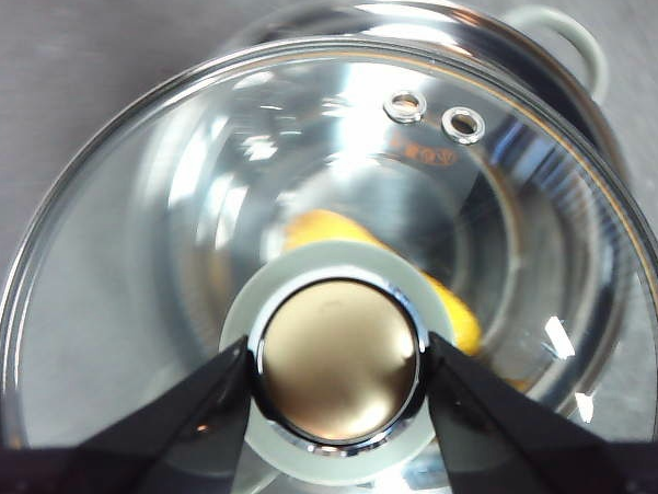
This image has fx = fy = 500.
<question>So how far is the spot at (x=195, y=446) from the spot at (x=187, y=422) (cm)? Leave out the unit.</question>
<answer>0.4</answer>
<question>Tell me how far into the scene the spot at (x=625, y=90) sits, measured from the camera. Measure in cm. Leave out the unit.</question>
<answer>40.4</answer>
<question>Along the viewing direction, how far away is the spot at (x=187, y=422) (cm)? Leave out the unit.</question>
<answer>8.6</answer>
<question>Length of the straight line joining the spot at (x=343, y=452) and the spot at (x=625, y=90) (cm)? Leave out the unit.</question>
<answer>41.6</answer>
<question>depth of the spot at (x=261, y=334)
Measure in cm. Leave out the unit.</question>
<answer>11.6</answer>
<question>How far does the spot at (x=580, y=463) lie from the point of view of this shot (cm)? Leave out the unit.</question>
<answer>5.9</answer>
